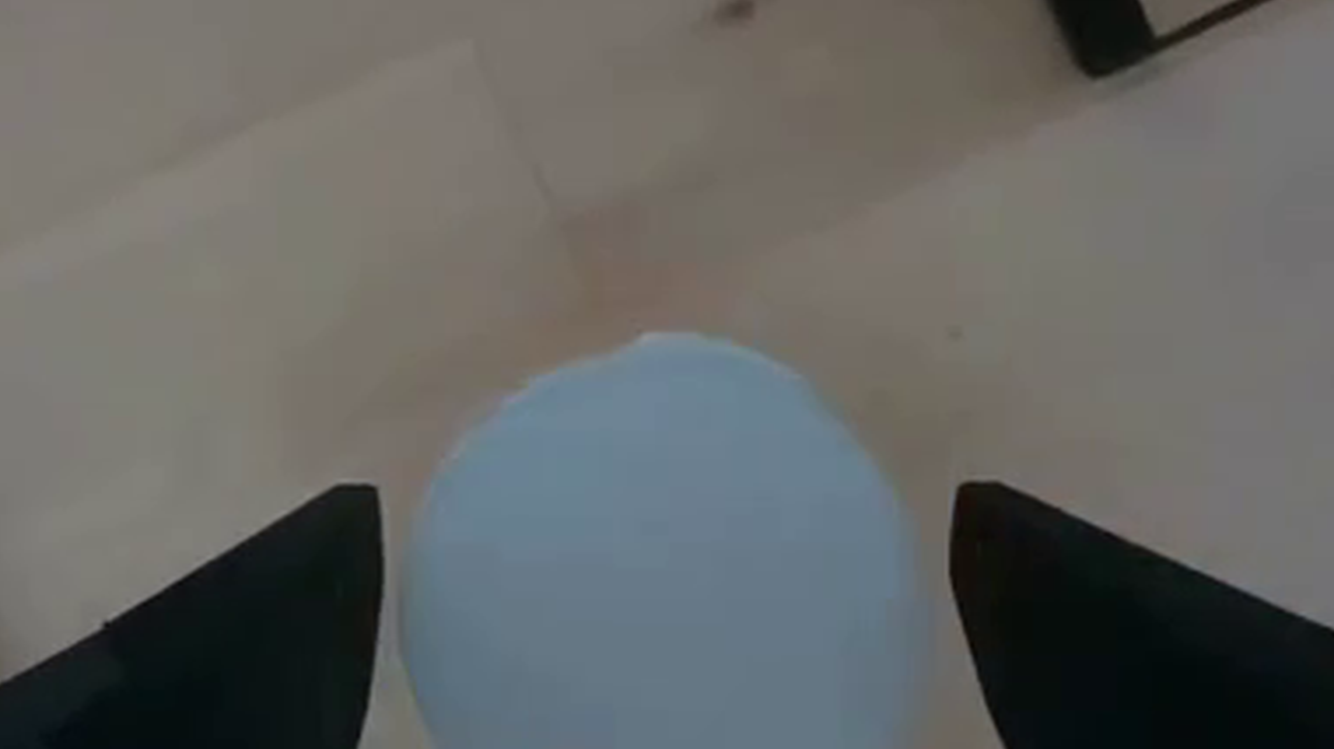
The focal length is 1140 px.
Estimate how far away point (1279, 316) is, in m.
0.154
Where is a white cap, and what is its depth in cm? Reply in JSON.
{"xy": [656, 593], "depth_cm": 9.0}
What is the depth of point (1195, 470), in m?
0.155
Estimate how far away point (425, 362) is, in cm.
15.8
